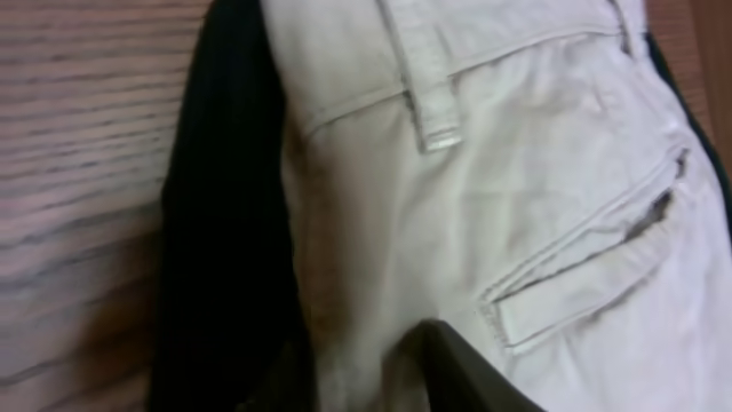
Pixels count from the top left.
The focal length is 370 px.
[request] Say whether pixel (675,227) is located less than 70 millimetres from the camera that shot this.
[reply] No.
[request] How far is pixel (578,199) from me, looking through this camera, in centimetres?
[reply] Roughly 10.8 centimetres.
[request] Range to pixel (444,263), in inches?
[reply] Maybe 3.6 inches.
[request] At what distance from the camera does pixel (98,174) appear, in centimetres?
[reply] 10.0 centimetres, roughly.
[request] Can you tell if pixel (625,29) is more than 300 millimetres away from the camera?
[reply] No.
